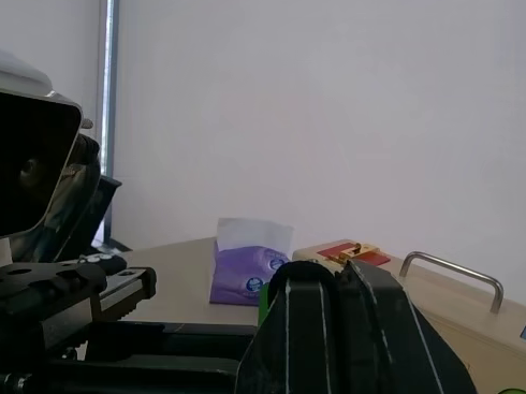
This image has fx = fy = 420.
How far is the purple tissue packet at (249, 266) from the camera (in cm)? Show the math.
Actual size ~ 7.9 cm
Endpoints: (246, 304), (252, 246)
Size in pixels = sqrt((252 - 246)**2 + (304 - 246)**2) = 58 px
Depth = focal length * actual size / size in pixels = 420 * 7.9 / 58 = 57.2 cm
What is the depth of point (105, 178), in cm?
90.4
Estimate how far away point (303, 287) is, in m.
0.079
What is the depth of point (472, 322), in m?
0.349
